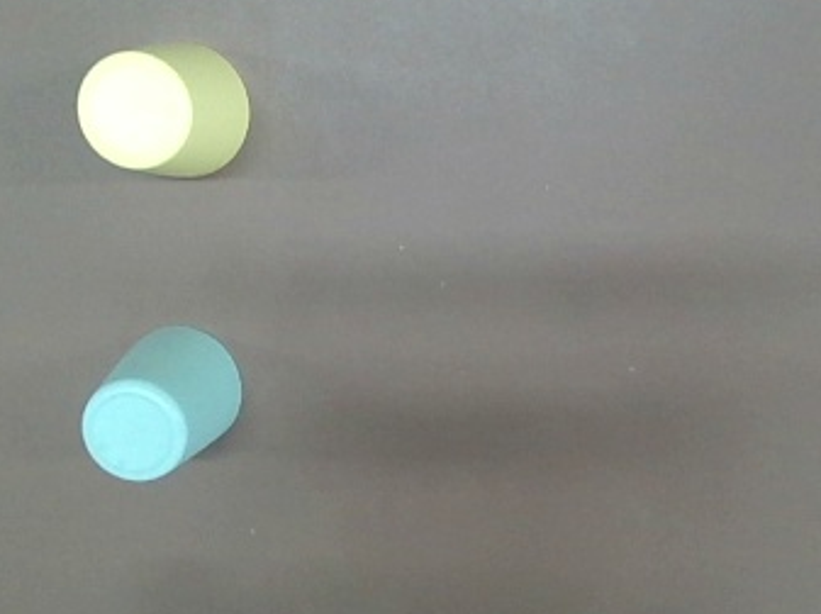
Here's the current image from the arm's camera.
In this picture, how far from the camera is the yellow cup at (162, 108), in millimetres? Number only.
456
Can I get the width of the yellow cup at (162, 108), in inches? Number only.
2.4
